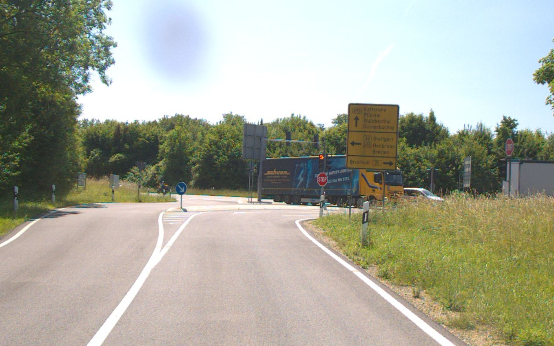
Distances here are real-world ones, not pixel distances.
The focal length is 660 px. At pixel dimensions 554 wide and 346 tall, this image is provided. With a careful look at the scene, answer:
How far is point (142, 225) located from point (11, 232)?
3.77 meters

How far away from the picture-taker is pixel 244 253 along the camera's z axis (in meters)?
13.1

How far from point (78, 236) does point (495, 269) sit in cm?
1014

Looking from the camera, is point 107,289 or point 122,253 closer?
point 107,289

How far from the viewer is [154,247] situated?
14.0m

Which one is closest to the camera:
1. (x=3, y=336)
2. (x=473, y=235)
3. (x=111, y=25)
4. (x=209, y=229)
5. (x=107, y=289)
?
(x=3, y=336)

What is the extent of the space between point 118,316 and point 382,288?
3725mm

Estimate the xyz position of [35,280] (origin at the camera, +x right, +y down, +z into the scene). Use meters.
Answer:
(-3.53, 1.50, 9.74)

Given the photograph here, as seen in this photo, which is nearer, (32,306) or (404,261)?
(32,306)

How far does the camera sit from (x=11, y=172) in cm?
3064

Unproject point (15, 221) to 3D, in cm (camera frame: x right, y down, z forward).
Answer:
(-820, 145, 2095)

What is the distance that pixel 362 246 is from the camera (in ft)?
47.8

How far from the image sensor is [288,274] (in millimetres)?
10269

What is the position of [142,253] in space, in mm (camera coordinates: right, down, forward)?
(-2612, 1483, 12866)

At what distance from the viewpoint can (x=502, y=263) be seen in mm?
12288

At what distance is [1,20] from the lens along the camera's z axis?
2689 cm

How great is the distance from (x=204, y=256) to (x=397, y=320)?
6015 mm

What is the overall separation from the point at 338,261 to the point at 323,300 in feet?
12.1

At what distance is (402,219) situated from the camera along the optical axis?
21.9 metres

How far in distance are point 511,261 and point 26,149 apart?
2929 centimetres

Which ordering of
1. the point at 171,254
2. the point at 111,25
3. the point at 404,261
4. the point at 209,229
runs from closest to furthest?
the point at 404,261 < the point at 171,254 < the point at 209,229 < the point at 111,25

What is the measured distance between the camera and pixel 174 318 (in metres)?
6.98
